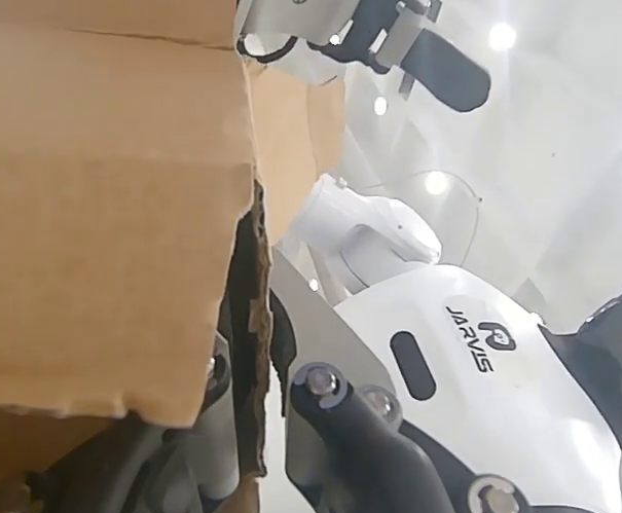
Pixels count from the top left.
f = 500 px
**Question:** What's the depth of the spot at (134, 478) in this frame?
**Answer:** Close to 7.2 cm.

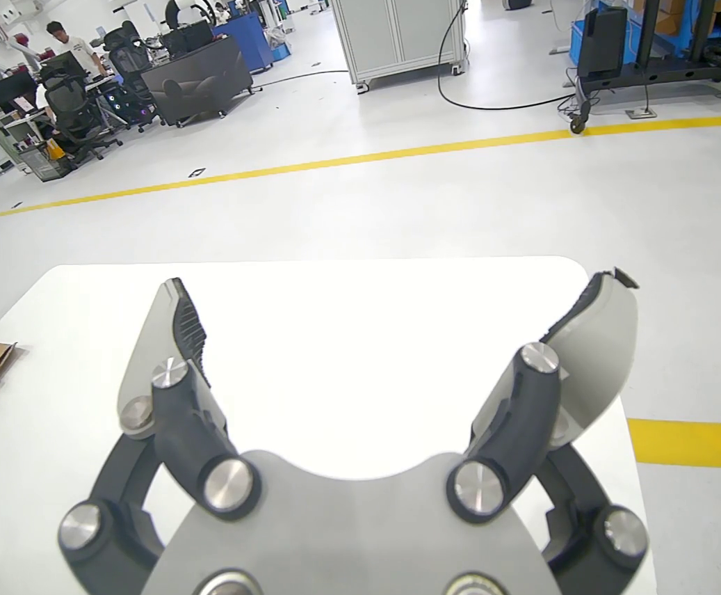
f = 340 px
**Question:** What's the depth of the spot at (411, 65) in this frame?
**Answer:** Close to 248.9 cm.

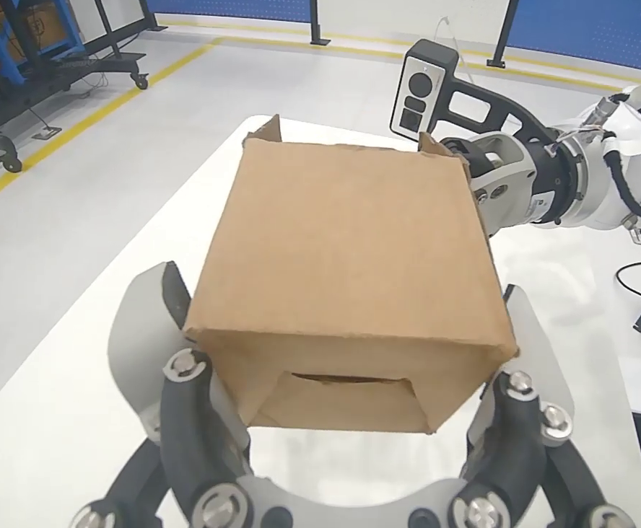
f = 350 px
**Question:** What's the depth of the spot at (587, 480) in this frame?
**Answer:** Close to 6.6 cm.

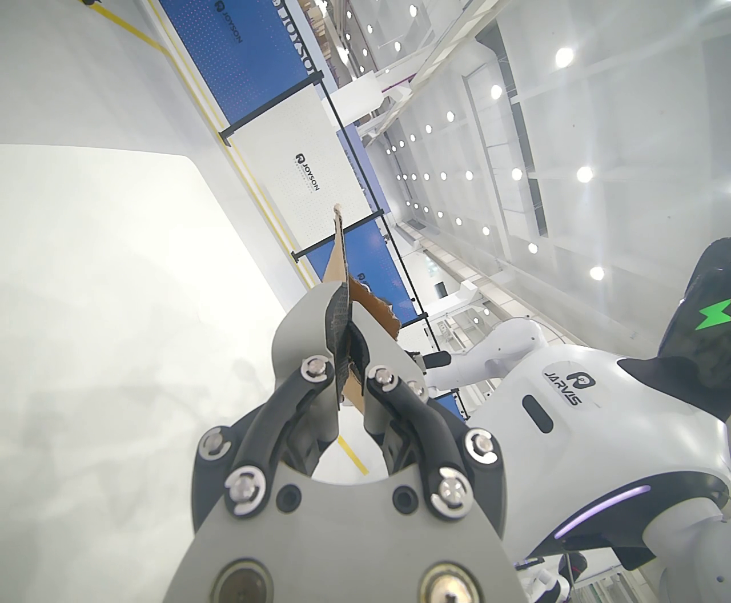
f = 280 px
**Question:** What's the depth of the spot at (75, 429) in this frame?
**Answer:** Close to 22.6 cm.

